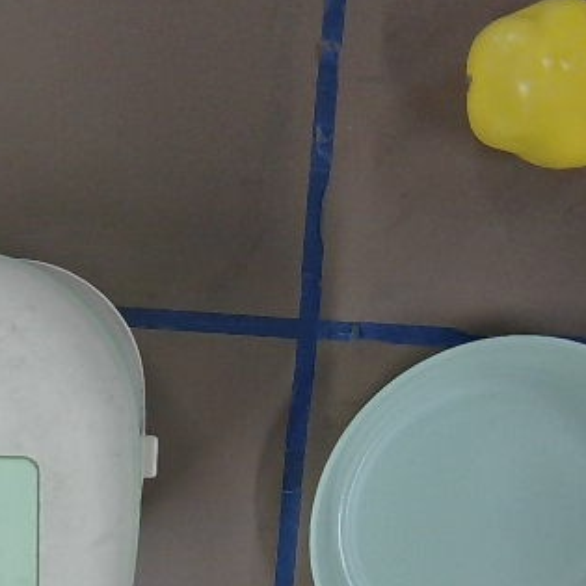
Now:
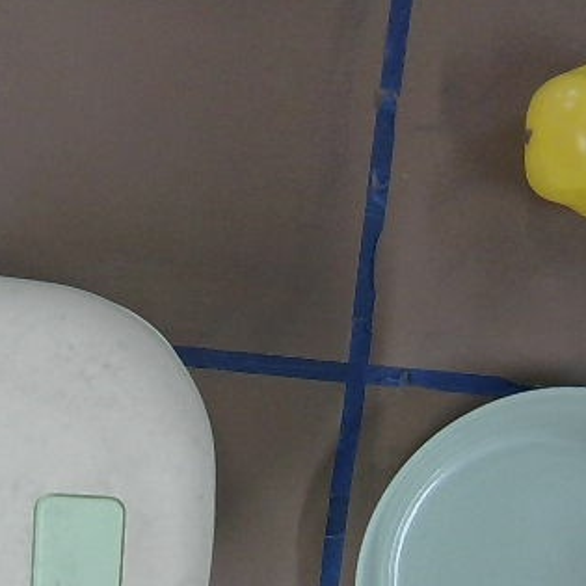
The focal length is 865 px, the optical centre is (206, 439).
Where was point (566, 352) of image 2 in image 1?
[517, 301]
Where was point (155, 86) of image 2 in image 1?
[93, 45]
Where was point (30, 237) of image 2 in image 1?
out of view
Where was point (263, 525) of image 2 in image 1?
[220, 482]
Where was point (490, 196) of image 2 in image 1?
[435, 145]
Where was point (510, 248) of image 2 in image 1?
[458, 197]
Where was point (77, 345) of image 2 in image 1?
out of view
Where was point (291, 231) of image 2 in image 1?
[236, 188]
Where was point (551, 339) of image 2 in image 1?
[502, 288]
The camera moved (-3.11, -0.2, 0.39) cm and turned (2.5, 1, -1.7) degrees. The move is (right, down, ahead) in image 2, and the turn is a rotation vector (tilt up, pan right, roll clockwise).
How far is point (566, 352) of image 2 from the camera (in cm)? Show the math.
In image 1: (517, 301)
Lens distortion: small
With the camera's turn undone = (517, 301) rotated by (-2.5, -1, 1.7) degrees = (502, 349)
Shift in x = 502 − 566 = -64 px
Pixels from centre = 502 − 206 = 296 px
Depth = (focal length × move right − pixels from centre × move ahead) ÷ shift = (865 × (-3.11) − 296 × 0.39) ÷ (-64) = (-2690.15 − 115.44) ÷ (-64) = -2805.59 ÷ (-64) = 43.8 cm
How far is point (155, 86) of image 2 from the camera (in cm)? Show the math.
In image 1: (93, 45)
Lens distortion: small
With the camera's turn undone = (93, 45) rotated by (-2.5, -1, 1.7) degrees = (91, 86)
Shift in x = 91 − 155 = -64 px
Pixels from centre = 91 − 206 = -115 px
Depth = (focal length × move right − pixels from centre × move ahead) ÷ shift = (865 × (-3.11) − (-115) × 0.39) ÷ (-64) = (-2690.15 − (-44.85)) ÷ (-64) = -2645.3 ÷ (-64) = 41.3 cm
